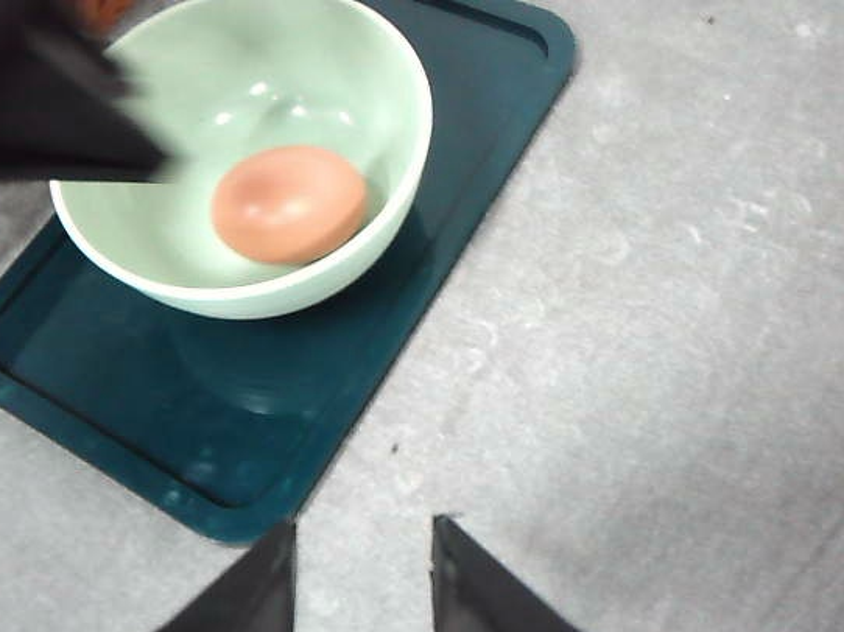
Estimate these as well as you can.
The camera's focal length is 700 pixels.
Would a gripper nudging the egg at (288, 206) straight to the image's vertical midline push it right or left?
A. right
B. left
A

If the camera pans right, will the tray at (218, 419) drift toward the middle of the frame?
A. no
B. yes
A

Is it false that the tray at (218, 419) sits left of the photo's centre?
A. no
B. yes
A

